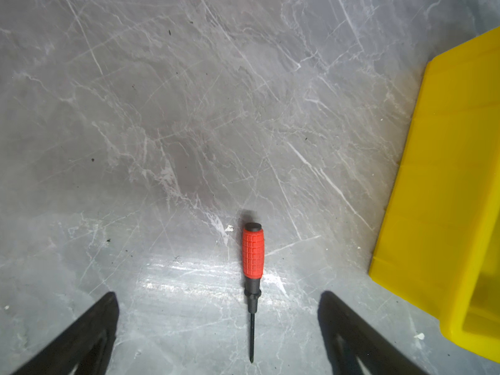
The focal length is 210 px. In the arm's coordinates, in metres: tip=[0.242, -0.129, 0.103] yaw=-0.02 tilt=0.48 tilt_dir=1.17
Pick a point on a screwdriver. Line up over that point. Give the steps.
Screwdriver: at (253, 240)
Spot straight below the gripper: (200, 244)
Error right in the picture ≈ 0.043 m
Error up in the picture ≈ 0.005 m
Picture right, in the arm's axes = (cos(yaw), sin(yaw)) = (cos(-0.02), sin(-0.02)) = (1.000, -0.020)
Picture up, in the arm's axes = (-sin(yaw), cos(yaw)) = (0.020, 1.000)
Move = error right × picture right + error up × picture up = 0.043 × (1.000, -0.020) + 0.005 × (0.020, 1.000) = (0.043, 0.004) m
Target = tip + move = (0.242, -0.129) + (0.043, 0.004) = (0.285, -0.125) m
Length of the move = √(0.043² + 0.004²) = 0.043 m
Already lined up (within 0.02 m)? 0.043 ≥ 0.02, so no
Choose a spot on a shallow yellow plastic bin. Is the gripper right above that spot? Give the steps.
Shallow yellow plastic bin: at (451, 252)
Spot straight below the gripper: (200, 244)
Error right in the picture ≈ 0.175 m
Error up in the picture ≈ 0.002 m
Picture right, in the arm's axes = (cos(yaw), sin(yaw)) = (cos(-0.02), sin(-0.02)) = (1.000, -0.020)
Picture up, in the arm's axes = (-sin(yaw), cos(yaw)) = (0.020, 1.000)
Move = error right × picture right + error up × picture up = 0.175 × (1.000, -0.020) + 0.002 × (0.020, 1.000) = (0.175, -0.001) m
Target = tip + move = (0.242, -0.129) + (0.175, -0.001) = (0.417, -0.130) m
Length of the move = √(0.175² + (-0.001)²) = 0.175 m
Lined up (within 0.02 m)? 0.175 ≥ 0.02, so no
